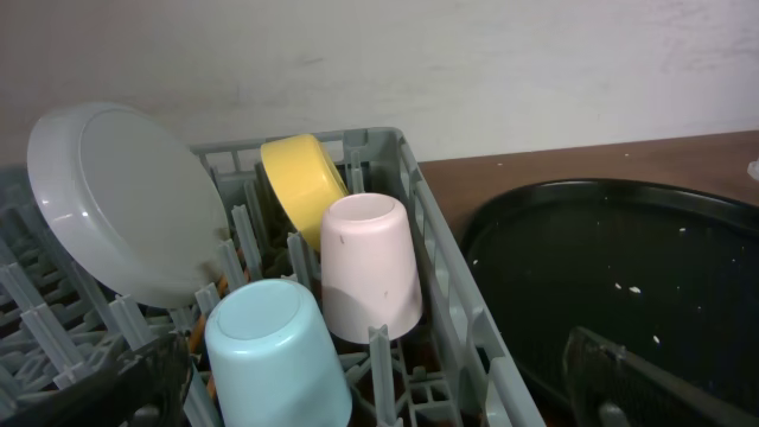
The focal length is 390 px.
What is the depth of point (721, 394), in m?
0.253
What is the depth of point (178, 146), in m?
0.360
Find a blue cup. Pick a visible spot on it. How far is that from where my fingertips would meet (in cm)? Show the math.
Where the fingertips would meet: at (376, 350), depth ~ 9.5 cm
Blue cup: at (273, 349), depth ~ 17.7 cm
Ahead = object depth - fingertip depth = 17.7 - 9.5 = 8.2 cm
Right of the fingertips ~ -4.8 cm
Down from the fingertips ~ 2.8 cm
Straight-line distance = sqrt(ahead**2 + right**2 + down**2) = sqrt(8.2**2 + (-4.8)**2 + 2.8**2) = 9.9 cm
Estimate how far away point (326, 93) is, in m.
0.567
